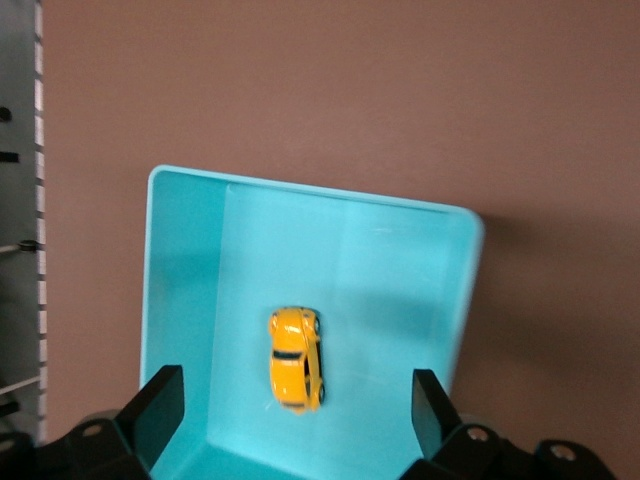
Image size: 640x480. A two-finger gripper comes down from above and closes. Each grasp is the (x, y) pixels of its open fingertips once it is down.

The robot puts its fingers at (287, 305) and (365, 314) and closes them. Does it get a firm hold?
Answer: No

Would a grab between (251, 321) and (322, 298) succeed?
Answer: No

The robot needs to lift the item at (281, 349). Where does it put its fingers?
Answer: [[268, 355], [330, 357]]

